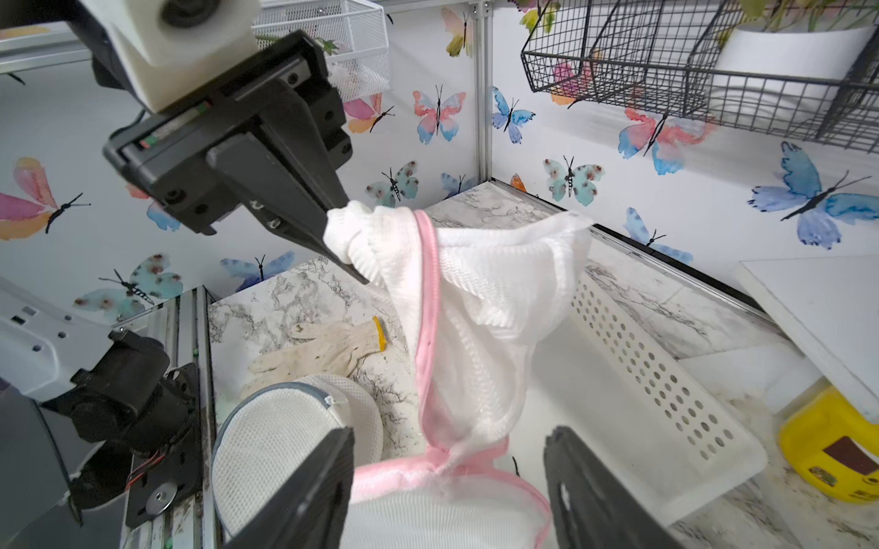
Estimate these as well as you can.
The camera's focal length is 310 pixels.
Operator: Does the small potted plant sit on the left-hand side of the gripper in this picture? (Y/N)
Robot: N.
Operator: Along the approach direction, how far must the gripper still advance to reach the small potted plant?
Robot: 238 mm.
